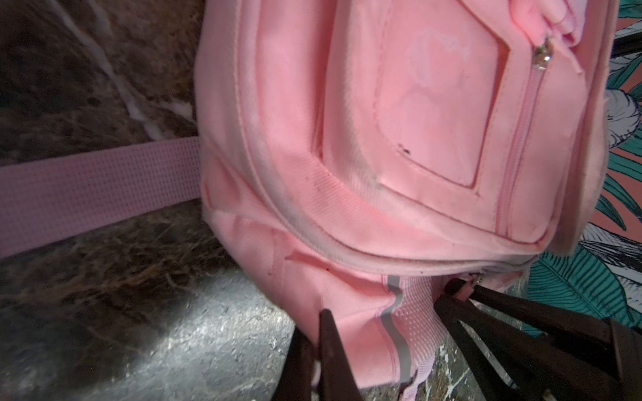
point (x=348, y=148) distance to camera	69 millimetres.
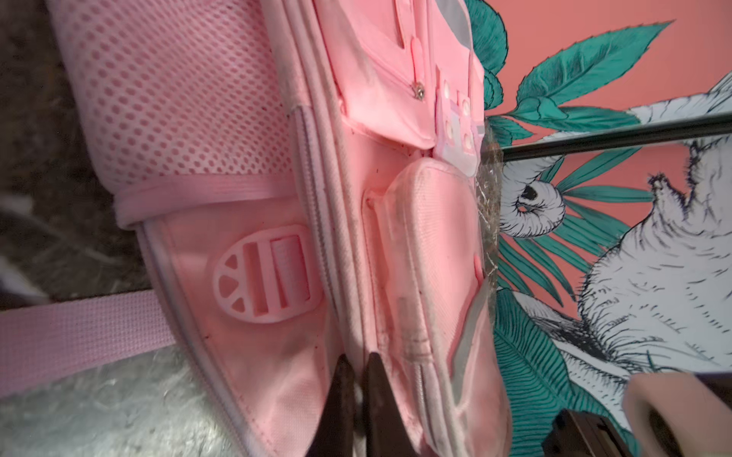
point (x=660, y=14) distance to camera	372 millimetres.
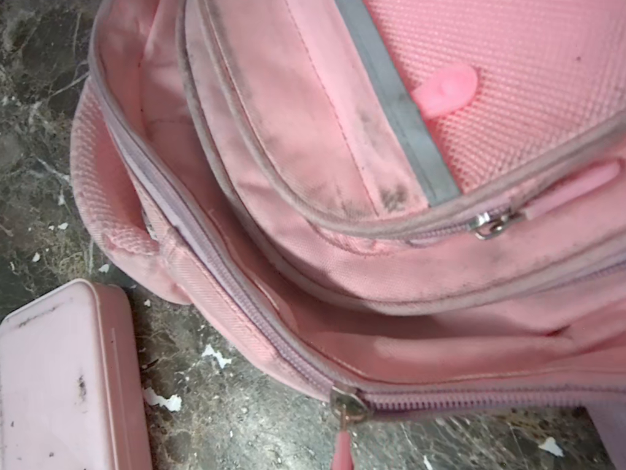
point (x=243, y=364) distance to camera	221 millimetres.
